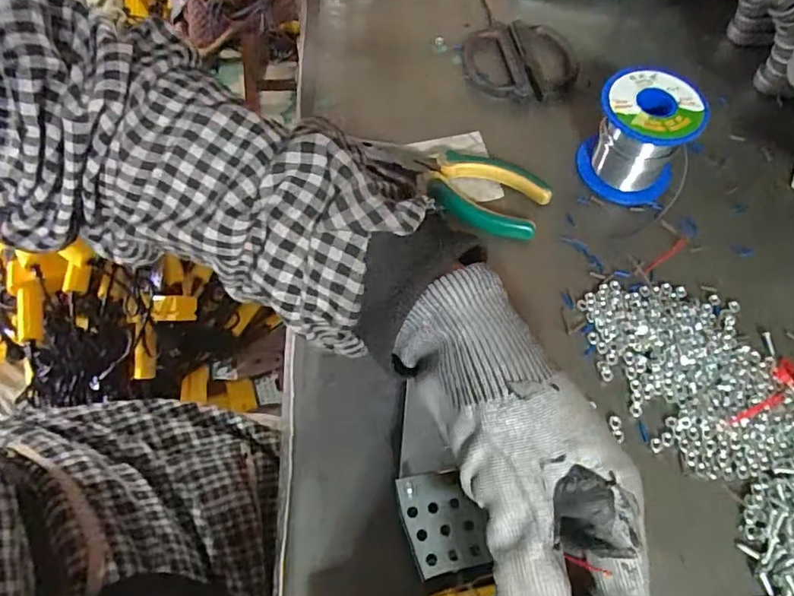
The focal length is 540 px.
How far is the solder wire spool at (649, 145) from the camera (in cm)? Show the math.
Opposite edges: (676, 75), (598, 197)
Real size ≈ 9.5 cm
Size in pixels = √((676 - 598)² + (197 - 75)²) = 145 px
Distance = focal length × real size / size in pixels = 540 × 9.5 / 145 = 35.4 cm
